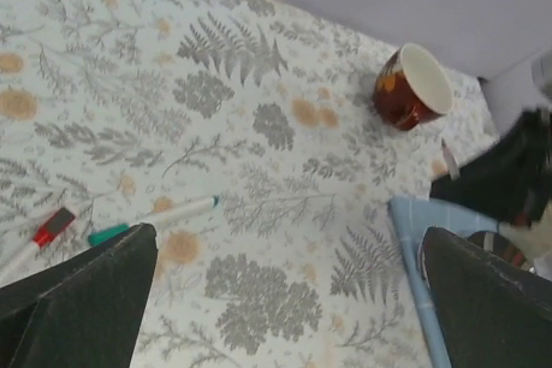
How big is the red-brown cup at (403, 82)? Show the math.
True size ≈ 10.1 cm
Opposite edges: (385, 64), (438, 117)
Size in the image = √((438 - 385)² + (117 - 64)²) = 75 px
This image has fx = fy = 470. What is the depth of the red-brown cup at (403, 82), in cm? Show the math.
Depth = focal length × true size / size in the image = 470 × 10.1 / 75 = 63.3 cm
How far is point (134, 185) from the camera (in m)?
0.408
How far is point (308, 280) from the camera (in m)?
0.482
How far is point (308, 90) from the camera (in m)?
0.608
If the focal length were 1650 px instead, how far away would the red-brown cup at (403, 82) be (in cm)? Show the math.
Depth = focal length × true size / size in the image = 1650 × 10.1 / 75 = 222.2 cm
